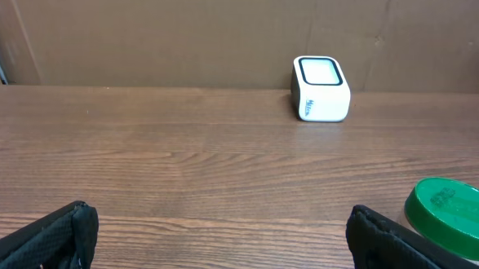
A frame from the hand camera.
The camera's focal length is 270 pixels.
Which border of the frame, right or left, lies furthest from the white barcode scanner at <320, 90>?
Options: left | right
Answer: left
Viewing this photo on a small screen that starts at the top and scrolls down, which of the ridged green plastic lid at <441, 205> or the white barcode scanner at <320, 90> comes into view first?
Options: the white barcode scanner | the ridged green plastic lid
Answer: the white barcode scanner
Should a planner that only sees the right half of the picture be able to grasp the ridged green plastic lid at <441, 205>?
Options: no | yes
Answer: yes
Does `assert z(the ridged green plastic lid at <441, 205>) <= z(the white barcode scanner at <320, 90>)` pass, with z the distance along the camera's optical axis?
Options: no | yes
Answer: yes
